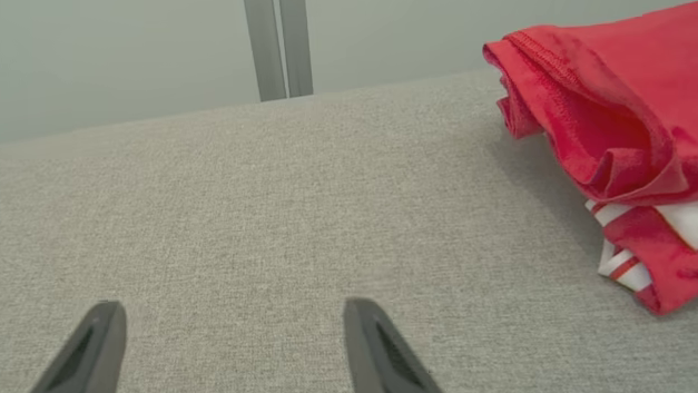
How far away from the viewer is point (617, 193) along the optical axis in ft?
0.820

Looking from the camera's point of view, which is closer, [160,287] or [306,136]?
[160,287]

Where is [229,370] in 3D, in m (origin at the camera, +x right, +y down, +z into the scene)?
(-0.049, 0.073, 0.222)

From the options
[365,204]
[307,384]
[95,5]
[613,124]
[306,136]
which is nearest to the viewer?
[307,384]

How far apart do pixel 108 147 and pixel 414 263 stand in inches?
10.76

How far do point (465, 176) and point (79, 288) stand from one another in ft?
0.723

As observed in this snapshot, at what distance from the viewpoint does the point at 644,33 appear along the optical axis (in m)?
0.320

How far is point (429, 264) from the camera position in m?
0.272

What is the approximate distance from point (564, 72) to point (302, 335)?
6.70 inches

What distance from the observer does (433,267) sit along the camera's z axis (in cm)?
27.0

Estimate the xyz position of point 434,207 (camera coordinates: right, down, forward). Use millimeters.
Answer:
(43, 7, 309)

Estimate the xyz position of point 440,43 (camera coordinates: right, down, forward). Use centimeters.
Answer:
(10.8, -18.8, 76.6)

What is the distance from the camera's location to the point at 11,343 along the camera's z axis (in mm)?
236

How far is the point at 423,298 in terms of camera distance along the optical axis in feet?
0.833

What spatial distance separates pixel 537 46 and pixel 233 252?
0.182m

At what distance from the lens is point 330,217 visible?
12.04 inches

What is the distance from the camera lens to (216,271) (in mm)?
272

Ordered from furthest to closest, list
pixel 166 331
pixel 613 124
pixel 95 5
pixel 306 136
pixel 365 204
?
pixel 95 5 > pixel 306 136 > pixel 365 204 > pixel 613 124 > pixel 166 331

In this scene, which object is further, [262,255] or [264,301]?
[262,255]

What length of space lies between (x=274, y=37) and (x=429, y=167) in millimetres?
462

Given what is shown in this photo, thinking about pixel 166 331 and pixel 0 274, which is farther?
pixel 0 274

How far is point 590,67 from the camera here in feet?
0.888

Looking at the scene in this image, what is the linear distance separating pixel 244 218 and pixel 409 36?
51.2 cm
